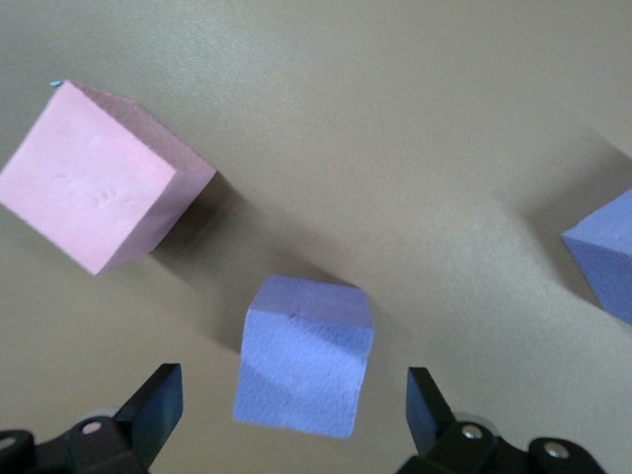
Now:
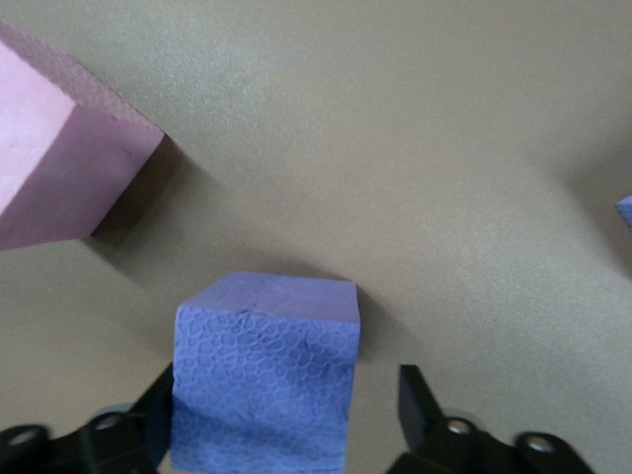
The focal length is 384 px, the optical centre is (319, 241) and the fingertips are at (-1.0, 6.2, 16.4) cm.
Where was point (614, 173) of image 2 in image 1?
[561, 211]
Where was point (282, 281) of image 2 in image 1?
[310, 287]
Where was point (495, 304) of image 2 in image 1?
[468, 306]
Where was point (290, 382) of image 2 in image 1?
[323, 366]
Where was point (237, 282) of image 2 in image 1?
[278, 287]
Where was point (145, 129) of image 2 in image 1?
[206, 171]
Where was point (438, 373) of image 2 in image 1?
[424, 357]
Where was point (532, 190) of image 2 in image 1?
[499, 221]
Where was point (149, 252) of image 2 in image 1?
[202, 261]
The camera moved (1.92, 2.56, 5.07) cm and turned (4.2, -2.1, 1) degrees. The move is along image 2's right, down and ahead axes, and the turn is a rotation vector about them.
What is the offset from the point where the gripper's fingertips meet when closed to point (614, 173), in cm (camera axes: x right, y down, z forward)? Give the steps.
In image 1: (561, 211)
Lens distortion: small
With the camera's turn undone = (561, 211) rotated by (-4.2, 2.1, -1) degrees = (580, 234)
Parallax in y = 234 - 173 = 61 px
Pixels from centre = 234 - 241 = -7 px
Depth = (focal length * move down - pixels from centre * move ahead) / parallax = (384 * 2.56 - (-7) * 5.07) / 61 = (983.04 - (-35.49)) / 61 = 1018.53 / 61 = 16.7 cm
Right of the camera ~ 13.0 cm
Down from the camera ~ -3.0 cm
From the fingertips = (right, down, depth) - fingertips = (13.0, -3.0, 16.7) - (-1.0, 6.2, 16.4) = (14.0, -9.2, 0.3) cm
Would the fingertips close on that exact spot? no
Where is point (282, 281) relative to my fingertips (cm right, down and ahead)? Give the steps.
In image 1: (310, 287)
Lens distortion: small
With the camera's turn undone = (310, 287) rotated by (-4.2, 2.1, -1) degrees = (325, 316)
Parallax in x = 325 - 282 = 43 px
Pixels from centre = 325 - 319 = 6 px
Depth = (focal length * move right - pixels from centre * move ahead) / parallax = (384 * 1.92 - 6 * 5.07) / 43 = (737.28 - 30.42) / 43 = 706.86 / 43 = 16.4 cm
Right of the camera = (x - centre x) * depth / focal length = (282 - 319) * 16.4 / 384 = -1.6 cm
Down from the camera = (y - centre y) * depth / focal length = (281 - 241) * 16.4 / 384 = 1.7 cm
From the fingertips = (right, down, depth) - fingertips = (-1.6, 1.7, 16.4) - (-1.0, 6.2, 16.4) = (-0.6, -4.5, 0.0) cm
Would the fingertips close on that exact spot? no
